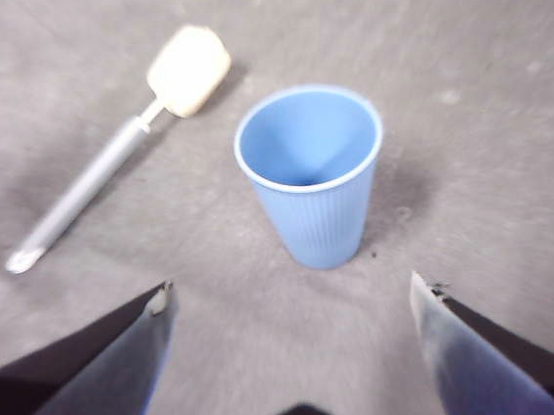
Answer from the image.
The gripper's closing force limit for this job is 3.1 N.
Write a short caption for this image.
Gripper approaching a blue cup

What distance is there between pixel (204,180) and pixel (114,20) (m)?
0.316

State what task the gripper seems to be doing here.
The open gripper seems to be getting ready to pick up a blue cup.

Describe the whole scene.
A blue ribbed cup stands upright on a mottled grey surface, between the two open jaws of a gripper at the bottom of the view. To the left lies a tool with a long pale handle and a whitish, rounded rectangular head. The picture is a little blurry.

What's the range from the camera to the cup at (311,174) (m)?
0.307

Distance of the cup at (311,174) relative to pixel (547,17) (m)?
0.335

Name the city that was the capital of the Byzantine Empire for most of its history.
Constantinople was the capital of the Byzantine Empire for most of its history.

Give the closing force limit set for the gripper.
The closing force limit is 3.1 N.

